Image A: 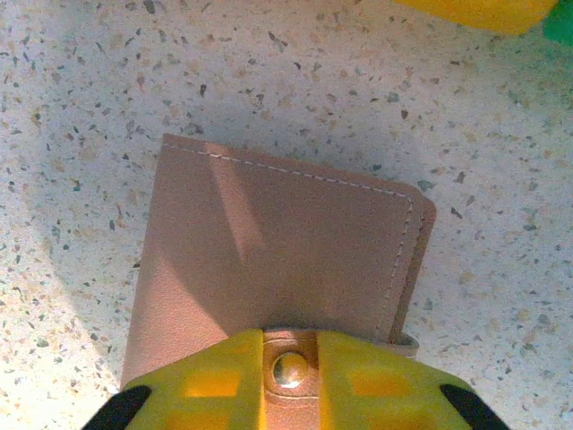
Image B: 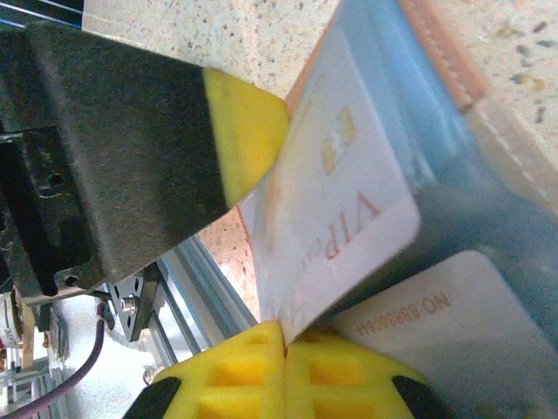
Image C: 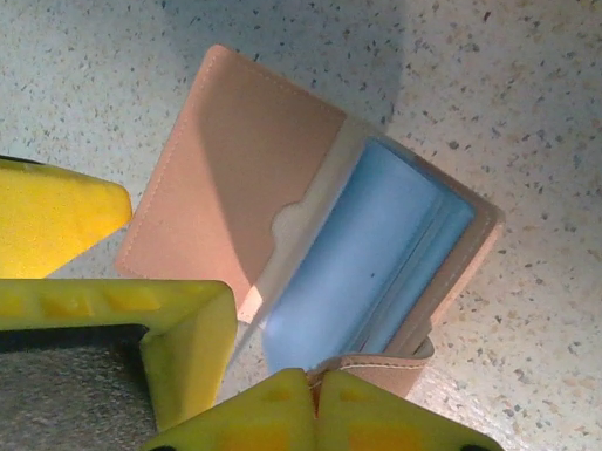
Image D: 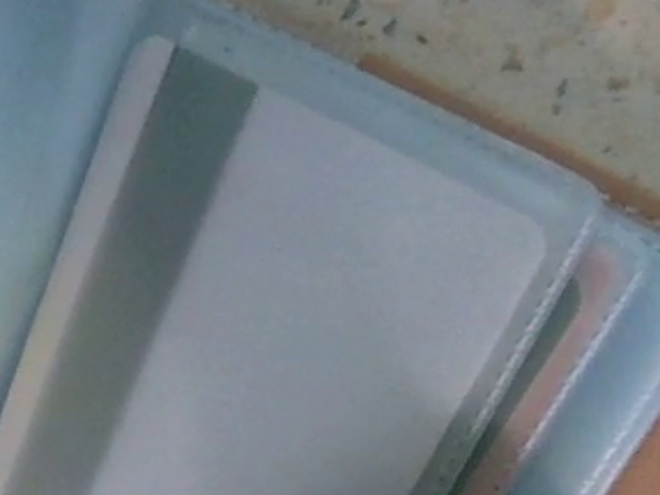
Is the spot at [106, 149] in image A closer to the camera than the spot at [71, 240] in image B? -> No.
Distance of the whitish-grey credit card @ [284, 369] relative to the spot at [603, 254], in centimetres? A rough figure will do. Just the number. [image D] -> 4
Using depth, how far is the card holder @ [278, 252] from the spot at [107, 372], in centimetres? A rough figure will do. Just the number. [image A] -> 8
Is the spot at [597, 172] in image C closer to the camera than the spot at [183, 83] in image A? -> No.
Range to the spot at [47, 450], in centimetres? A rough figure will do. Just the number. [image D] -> 12
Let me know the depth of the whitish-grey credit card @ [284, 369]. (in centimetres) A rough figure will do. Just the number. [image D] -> 10
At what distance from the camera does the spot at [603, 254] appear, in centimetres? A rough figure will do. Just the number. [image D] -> 9
